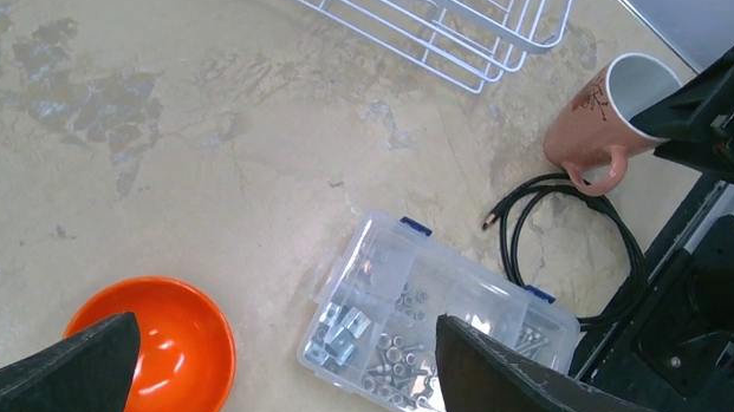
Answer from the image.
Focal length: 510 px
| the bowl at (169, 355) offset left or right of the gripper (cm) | left by 9.3 |
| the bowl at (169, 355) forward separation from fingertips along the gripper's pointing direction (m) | 0.099 |
